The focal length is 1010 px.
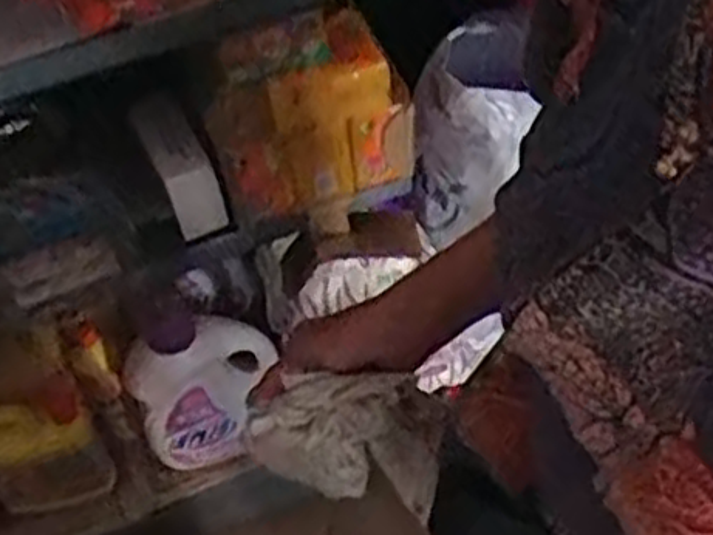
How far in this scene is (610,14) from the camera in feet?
1.035

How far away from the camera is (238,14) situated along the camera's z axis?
0.948 meters

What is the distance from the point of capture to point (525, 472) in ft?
1.534

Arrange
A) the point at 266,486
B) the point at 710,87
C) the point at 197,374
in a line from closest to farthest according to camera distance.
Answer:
1. the point at 710,87
2. the point at 197,374
3. the point at 266,486

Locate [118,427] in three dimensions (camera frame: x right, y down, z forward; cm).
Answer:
(-32.0, 21.5, 137.1)

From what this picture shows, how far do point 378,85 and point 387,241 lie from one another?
0.215 meters

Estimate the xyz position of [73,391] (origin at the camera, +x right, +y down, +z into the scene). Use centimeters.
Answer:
(-35.2, 15.5, 127.3)

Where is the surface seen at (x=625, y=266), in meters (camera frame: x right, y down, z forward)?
(0.080, 0.000, 0.297)

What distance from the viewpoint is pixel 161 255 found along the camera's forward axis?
117.6cm

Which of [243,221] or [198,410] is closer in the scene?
[243,221]

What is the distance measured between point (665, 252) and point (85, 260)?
0.861 metres

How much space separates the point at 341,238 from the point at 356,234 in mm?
19

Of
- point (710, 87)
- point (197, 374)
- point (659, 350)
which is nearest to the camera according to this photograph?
point (710, 87)

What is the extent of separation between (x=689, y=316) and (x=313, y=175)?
2.766 feet

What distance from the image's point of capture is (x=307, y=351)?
2.098 ft

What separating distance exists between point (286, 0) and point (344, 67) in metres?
0.097

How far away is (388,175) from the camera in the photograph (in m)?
1.143

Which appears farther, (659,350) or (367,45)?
(367,45)

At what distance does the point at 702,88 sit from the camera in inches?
10.26

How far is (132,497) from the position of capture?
1.423m

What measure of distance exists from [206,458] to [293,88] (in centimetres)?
57.9

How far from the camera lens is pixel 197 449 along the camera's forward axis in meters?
1.355

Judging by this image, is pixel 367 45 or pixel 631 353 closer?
pixel 631 353
